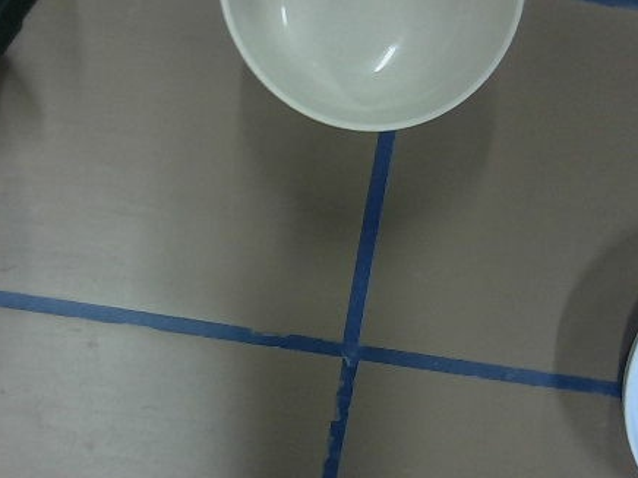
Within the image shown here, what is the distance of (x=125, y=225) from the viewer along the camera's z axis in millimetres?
401

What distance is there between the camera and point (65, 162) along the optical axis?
0.39m

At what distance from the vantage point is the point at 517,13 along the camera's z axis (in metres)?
0.34

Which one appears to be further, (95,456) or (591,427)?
(591,427)

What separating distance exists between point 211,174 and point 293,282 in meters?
0.08

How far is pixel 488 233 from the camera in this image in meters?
0.43

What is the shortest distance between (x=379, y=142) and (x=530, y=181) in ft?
0.32

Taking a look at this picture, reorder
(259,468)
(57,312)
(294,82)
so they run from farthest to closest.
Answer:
(259,468)
(57,312)
(294,82)

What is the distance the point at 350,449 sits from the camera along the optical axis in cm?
43.4

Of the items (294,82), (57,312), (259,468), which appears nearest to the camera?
(294,82)

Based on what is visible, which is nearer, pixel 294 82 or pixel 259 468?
pixel 294 82

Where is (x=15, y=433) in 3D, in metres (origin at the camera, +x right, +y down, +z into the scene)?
(-0.188, 0.121, 0.406)

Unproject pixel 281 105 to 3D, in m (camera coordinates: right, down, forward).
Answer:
(-0.022, -0.079, 0.405)

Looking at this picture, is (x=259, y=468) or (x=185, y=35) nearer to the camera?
(x=185, y=35)

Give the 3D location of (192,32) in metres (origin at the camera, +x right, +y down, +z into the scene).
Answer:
(-0.074, -0.120, 0.394)

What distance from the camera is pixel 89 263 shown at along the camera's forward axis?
15.77 inches

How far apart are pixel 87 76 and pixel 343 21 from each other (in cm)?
15.2

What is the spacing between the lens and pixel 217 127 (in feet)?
1.32

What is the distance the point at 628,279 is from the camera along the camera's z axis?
0.45 m

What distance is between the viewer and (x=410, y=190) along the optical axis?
0.42 m

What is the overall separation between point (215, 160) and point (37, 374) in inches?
6.75

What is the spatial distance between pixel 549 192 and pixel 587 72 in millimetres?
75

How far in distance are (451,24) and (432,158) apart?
79 mm
